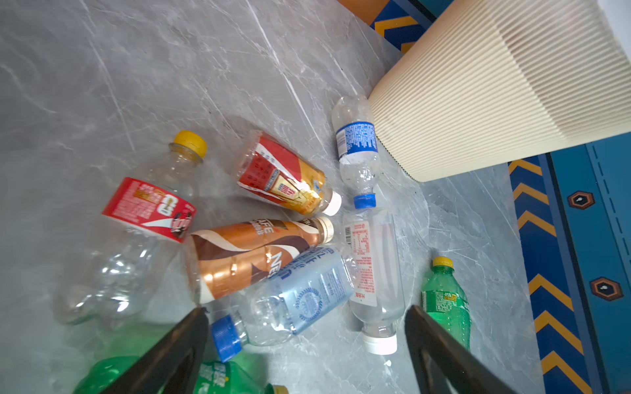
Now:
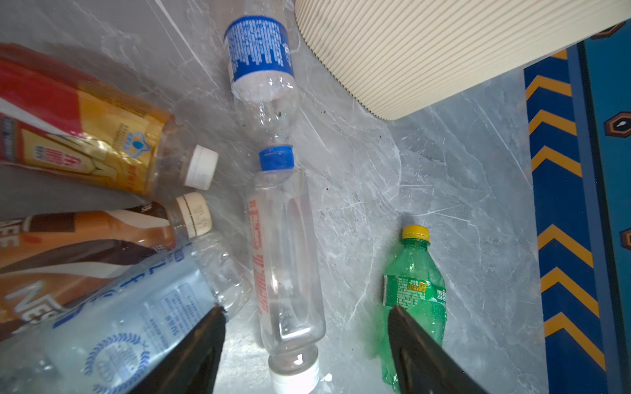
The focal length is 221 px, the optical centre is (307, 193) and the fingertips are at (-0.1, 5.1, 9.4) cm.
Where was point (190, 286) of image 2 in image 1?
[338, 268]
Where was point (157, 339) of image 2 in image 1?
[325, 295]
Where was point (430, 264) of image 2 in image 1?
[456, 284]
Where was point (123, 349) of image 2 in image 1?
[311, 297]
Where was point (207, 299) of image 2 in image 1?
[345, 277]
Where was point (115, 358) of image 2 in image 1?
[308, 301]
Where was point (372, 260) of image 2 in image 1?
[413, 280]
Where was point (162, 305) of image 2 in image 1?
[326, 277]
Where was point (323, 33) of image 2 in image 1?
[387, 128]
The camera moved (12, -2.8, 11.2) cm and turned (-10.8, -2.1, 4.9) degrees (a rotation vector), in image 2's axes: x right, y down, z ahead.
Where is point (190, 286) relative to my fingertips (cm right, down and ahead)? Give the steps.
Same point in image 1: (338, 268)
Lens distortion: small
Without the rotation = (338, 268) rotated by (10.8, 2.1, -4.9) degrees = (349, 221)
Disparity in x = 349 - 190 = 159 px
Pixels from centre = 349 - 307 = 42 px
Depth = (focal length · move right - pixels from centre · move ahead) / disparity = (221 · 12 - 42 · 11.2) / 159 = (2652 - 470.4) / 159 = 2181.6 / 159 = 13.7 cm
Right of the camera ≈ -7.3 cm
Down from the camera ≈ 5.4 cm
From the fingertips = (right, down, depth) - fingertips = (-7.3, 5.4, 13.7) - (-0.1, 5.1, 9.4) = (-7.2, 0.3, 4.3) cm
Between the fingers? no
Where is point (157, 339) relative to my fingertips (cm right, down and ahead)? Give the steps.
Same point in image 1: (325, 295)
Lens distortion: small
Without the rotation = (325, 295) rotated by (10.8, 2.1, -4.9) degrees = (338, 246)
Disparity in x = 338 - 157 = 181 px
Pixels from centre = 338 - 307 = 31 px
Depth = (focal length · move right - pixels from centre · move ahead) / disparity = (221 · 12 - 31 · 11.2) / 181 = (2652 - 347.2) / 181 = 2304.8 / 181 = 12.7 cm
Right of the camera ≈ -8.6 cm
Down from the camera ≈ 7.9 cm
From the fingertips = (right, down, depth) - fingertips = (-8.6, 7.9, 12.7) - (-0.1, 5.1, 9.4) = (-8.5, 2.8, 3.3) cm
Between the fingers? no
